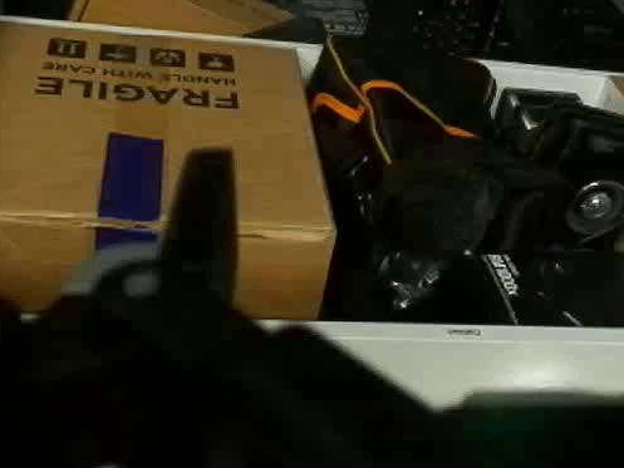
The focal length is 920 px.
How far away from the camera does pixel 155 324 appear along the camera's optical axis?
4.22 inches

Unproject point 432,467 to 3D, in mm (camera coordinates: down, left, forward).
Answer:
(19, -10, 78)

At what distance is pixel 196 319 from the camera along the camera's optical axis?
107mm

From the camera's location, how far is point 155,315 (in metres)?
0.109

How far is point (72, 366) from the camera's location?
112 millimetres

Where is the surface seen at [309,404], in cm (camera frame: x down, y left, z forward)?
(1.6, 0.0, 8.7)

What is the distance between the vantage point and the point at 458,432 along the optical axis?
8.5 cm

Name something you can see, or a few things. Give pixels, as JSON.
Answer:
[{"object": "cardboard box", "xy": [276, 167]}]

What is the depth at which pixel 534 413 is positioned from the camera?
0.096 m

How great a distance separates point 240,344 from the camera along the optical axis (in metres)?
0.098

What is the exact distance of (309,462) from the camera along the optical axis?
8.5 centimetres
